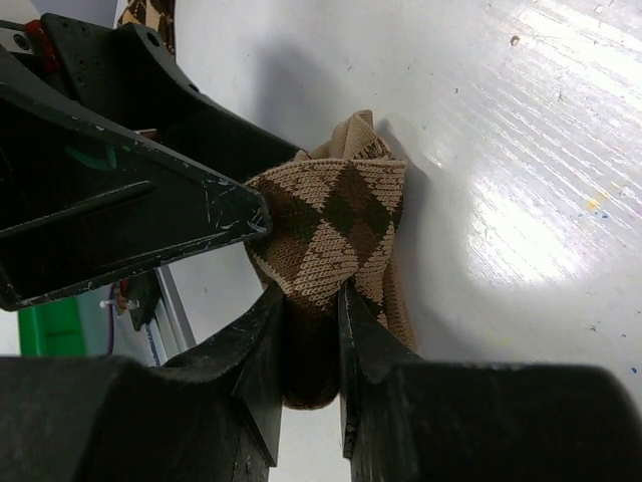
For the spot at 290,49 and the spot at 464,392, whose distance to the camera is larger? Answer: The spot at 290,49
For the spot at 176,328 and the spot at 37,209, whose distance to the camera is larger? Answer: The spot at 176,328
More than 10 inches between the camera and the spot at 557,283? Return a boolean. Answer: False
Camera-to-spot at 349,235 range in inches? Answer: 5.1 inches
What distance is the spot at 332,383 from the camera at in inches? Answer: 5.0 inches
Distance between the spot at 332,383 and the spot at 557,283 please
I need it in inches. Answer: 3.0 inches
